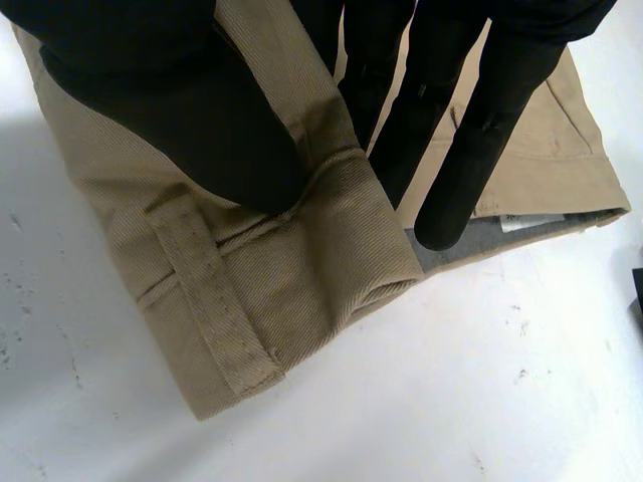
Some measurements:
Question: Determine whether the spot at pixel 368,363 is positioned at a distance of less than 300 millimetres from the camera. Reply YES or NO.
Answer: YES

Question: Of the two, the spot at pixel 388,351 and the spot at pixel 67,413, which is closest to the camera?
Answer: the spot at pixel 67,413

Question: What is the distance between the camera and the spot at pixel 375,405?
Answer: 159 millimetres

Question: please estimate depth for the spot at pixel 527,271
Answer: 232 millimetres

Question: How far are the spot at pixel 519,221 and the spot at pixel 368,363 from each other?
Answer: 141 millimetres

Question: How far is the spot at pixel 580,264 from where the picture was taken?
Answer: 263 millimetres

